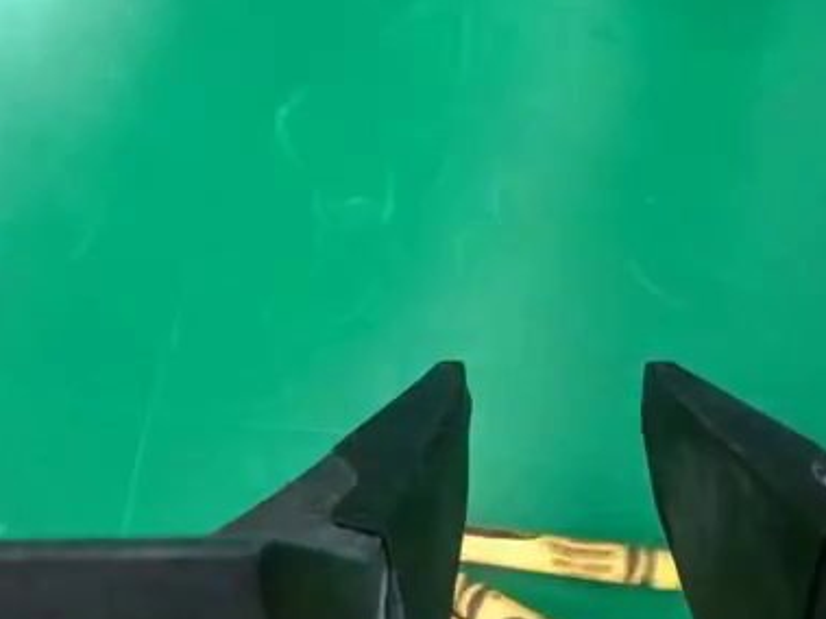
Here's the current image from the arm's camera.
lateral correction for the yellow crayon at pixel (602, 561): right
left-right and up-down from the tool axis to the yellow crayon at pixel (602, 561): right 1.6 cm, down 6.4 cm
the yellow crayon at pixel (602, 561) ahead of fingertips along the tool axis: 3.6 cm
